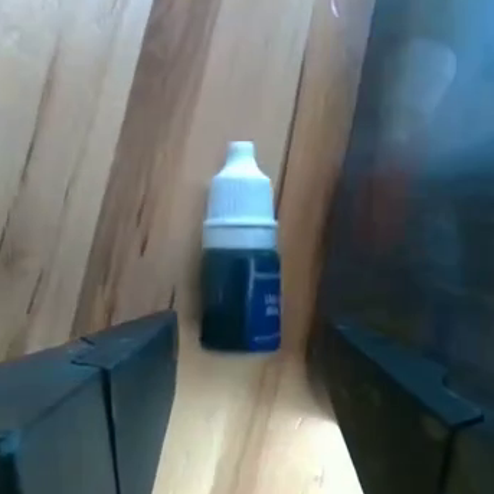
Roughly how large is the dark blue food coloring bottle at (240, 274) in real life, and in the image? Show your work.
Real span ≈ 5.0 cm
Edges: (240, 141), (240, 350)
Span in pixels = 350 - 141 = 209 px
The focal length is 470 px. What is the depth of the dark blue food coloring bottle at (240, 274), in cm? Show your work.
Depth = focal length * real span / span in pixels = 470 * 5.0 / 209 = 11.2 cm
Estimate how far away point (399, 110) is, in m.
0.123
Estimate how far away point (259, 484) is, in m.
0.122
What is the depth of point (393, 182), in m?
0.119
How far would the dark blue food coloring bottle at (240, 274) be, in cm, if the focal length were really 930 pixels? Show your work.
Depth = focal length * real span / span in pixels = 930 * 5.0 / 209 = 22.2 cm
